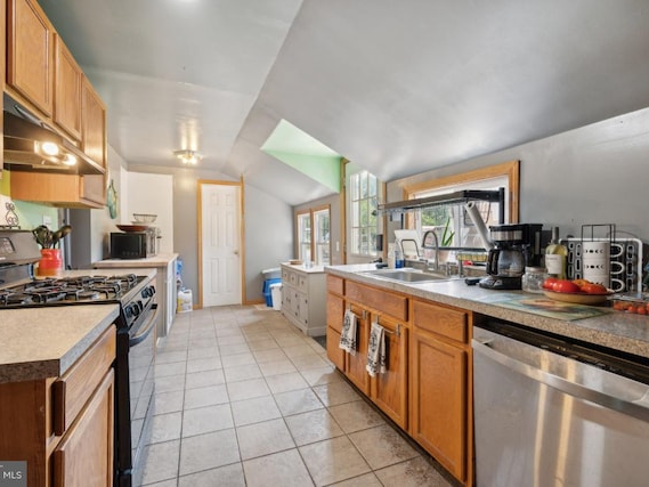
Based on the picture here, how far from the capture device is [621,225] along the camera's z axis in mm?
1417

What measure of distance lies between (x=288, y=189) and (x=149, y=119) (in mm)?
2243

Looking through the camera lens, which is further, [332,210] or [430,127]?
[332,210]

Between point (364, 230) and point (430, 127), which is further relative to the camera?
point (364, 230)

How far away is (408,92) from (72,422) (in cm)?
210

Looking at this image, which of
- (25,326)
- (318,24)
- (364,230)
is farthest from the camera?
(364,230)

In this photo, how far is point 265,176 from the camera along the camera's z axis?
4.64 m

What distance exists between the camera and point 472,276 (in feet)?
6.96

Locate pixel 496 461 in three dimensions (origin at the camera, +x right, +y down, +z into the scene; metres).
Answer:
(0.67, 0.85, 1.25)

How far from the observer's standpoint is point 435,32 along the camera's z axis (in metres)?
1.47

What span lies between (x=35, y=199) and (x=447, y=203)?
2519mm

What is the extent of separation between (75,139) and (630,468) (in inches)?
107

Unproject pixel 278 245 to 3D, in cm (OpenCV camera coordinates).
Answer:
(-82, 4, 554)

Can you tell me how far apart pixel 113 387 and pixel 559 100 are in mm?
2265

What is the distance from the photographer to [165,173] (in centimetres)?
476

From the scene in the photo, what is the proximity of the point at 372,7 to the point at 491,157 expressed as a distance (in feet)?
3.68

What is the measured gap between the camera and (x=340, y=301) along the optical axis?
248 centimetres

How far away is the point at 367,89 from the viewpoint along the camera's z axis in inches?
79.0

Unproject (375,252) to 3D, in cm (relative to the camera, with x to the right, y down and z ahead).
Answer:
(57, 10, 355)

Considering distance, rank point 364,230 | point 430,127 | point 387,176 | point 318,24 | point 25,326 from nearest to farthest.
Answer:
point 25,326, point 318,24, point 430,127, point 387,176, point 364,230

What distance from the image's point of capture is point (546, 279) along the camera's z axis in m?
1.44

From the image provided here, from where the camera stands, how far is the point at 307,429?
189cm

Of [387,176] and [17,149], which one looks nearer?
[17,149]
